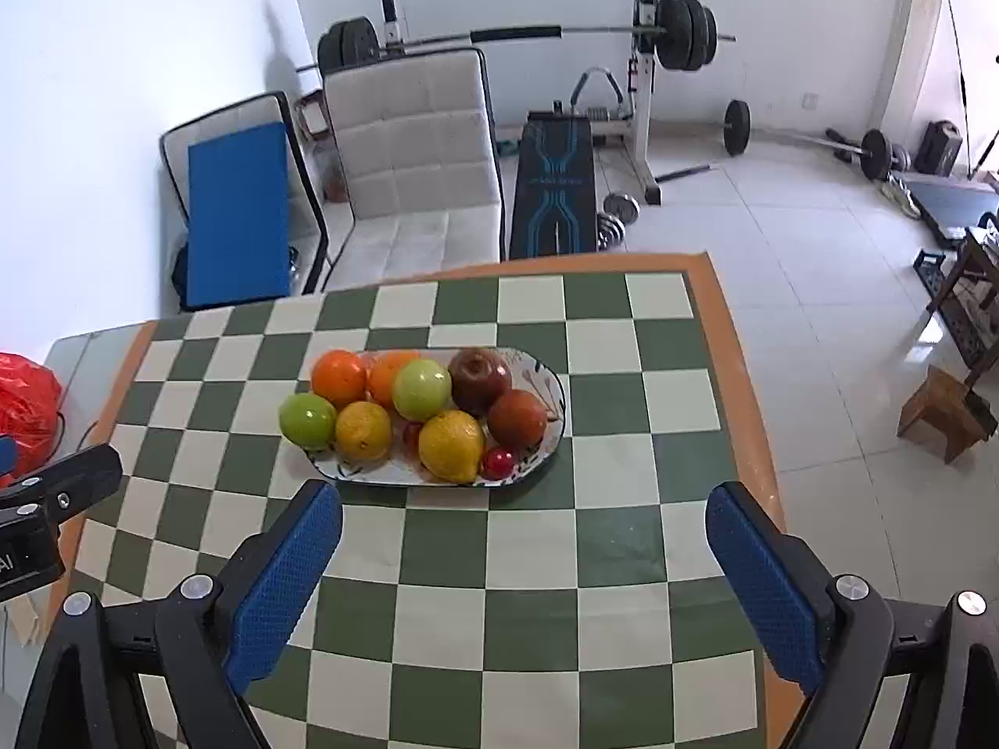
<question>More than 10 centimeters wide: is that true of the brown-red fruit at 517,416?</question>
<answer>No</answer>
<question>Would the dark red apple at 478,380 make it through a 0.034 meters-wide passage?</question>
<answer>No</answer>
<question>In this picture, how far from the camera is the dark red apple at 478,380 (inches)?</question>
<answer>Maybe 18.0 inches.</answer>
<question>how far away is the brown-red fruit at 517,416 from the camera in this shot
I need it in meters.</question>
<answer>The depth is 0.436 meters.</answer>
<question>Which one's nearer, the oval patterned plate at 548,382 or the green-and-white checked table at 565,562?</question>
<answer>That would be the green-and-white checked table.</answer>
